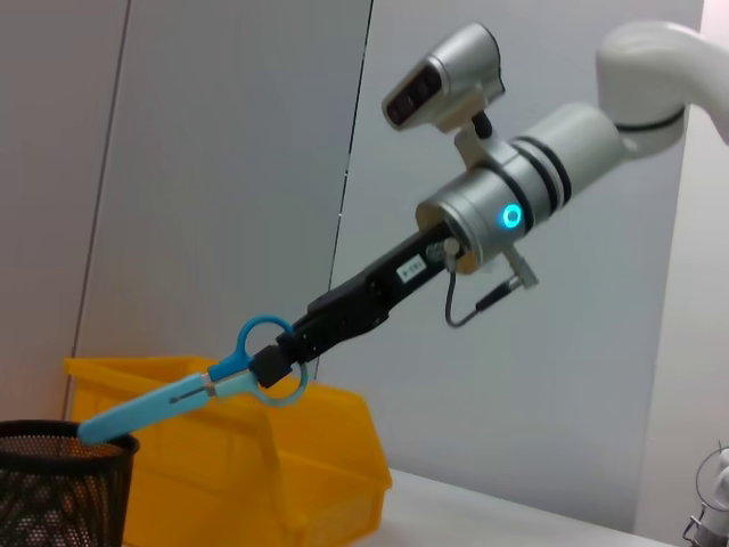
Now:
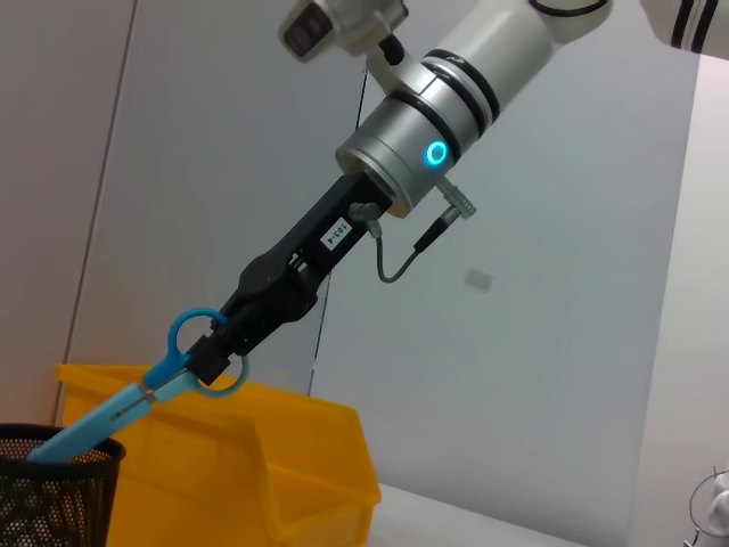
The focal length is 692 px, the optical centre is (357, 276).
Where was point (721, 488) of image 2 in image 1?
[726, 463]
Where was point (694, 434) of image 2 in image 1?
[698, 410]
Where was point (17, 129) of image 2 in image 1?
[18, 124]
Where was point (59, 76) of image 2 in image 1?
[58, 70]
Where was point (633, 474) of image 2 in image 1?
[641, 453]
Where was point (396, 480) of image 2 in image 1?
[405, 464]
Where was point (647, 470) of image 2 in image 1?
[652, 446]
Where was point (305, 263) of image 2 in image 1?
moved
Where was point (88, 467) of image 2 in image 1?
[103, 461]
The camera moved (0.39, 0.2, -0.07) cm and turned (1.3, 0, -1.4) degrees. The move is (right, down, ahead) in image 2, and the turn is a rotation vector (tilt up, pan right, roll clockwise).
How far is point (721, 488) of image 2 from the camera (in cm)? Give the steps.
In image 1: (726, 463)
Lens distortion: small
Without the rotation = (726, 463) rotated by (-1.3, 0, 1.4) degrees = (724, 489)
Parallax in x = 724 − 721 = 3 px, too small to triangulate
Estimated depth ≈ 174.4 cm
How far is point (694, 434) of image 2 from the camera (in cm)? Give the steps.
In image 1: (698, 410)
Lens distortion: small
Without the rotation = (698, 410) rotated by (-1.3, 0, 1.4) degrees = (696, 435)
Parallax in x = 696 − 694 = 2 px, too small to triangulate
Estimated depth ≈ 217.6 cm
